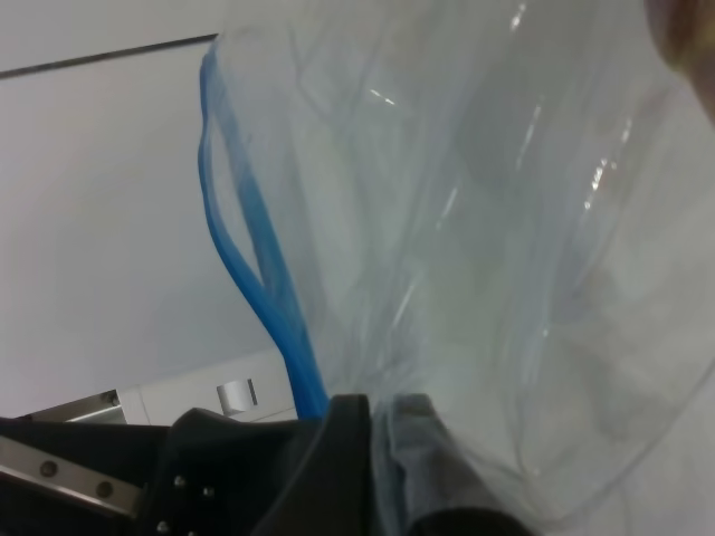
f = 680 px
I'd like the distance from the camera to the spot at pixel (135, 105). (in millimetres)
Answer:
Roughly 657 mm from the viewpoint.
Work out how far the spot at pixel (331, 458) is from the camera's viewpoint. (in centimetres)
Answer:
The depth is 9.4 cm.
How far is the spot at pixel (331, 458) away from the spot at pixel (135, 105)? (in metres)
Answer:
My estimate is 0.629 m.
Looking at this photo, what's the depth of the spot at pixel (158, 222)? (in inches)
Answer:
It's 28.3 in away.
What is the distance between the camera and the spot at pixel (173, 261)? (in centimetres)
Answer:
The depth is 74.6 cm.
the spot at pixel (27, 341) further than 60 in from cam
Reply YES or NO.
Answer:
NO
